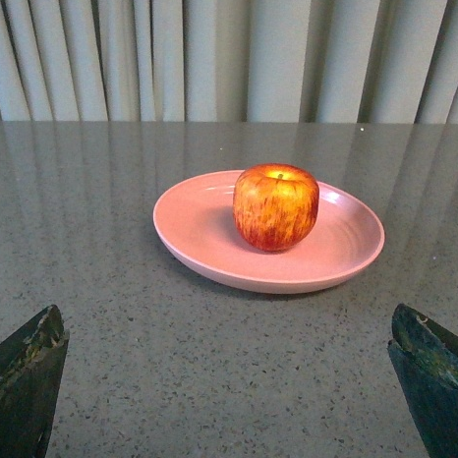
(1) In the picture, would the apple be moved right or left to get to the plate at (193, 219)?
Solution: left
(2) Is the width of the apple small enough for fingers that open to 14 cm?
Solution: Yes.
